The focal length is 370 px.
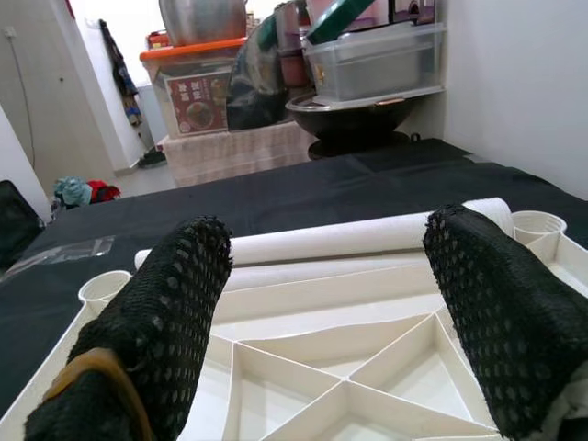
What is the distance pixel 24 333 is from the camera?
39.1 centimetres

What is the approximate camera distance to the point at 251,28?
112.0 centimetres

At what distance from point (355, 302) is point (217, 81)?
3.039ft

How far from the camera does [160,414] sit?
6.3cm

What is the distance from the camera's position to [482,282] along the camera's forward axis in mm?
73

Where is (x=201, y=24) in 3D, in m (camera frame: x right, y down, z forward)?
(-0.270, -0.550, 1.059)

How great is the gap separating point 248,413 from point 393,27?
2.507ft

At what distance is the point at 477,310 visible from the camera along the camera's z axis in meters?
0.07

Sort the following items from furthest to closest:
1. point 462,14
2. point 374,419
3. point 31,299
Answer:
point 462,14 → point 31,299 → point 374,419

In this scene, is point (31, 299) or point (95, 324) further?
point (31, 299)

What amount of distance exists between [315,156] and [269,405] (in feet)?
2.29

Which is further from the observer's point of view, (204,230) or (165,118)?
(165,118)

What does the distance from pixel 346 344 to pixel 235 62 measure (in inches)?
38.18

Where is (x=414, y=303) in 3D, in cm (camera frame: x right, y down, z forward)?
(10.1, 7.4, 32.1)

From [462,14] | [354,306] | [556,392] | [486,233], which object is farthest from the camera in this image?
[462,14]

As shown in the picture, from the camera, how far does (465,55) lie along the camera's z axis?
27.42 inches

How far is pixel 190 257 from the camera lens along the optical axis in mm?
79

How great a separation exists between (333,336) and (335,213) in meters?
0.26

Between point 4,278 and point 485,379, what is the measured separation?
61.7 centimetres

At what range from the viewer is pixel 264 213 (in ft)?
1.86

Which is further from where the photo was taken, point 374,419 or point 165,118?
point 165,118

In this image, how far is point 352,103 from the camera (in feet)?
2.62

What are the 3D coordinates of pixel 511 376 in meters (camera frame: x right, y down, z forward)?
(0.038, 0.028, 0.066)
